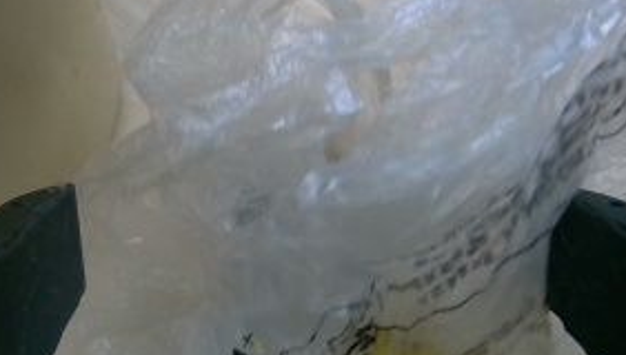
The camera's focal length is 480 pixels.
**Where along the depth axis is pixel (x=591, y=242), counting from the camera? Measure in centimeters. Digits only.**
8.1

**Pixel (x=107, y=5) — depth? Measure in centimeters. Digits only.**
16.2

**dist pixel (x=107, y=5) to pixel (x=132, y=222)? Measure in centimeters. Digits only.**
8.3

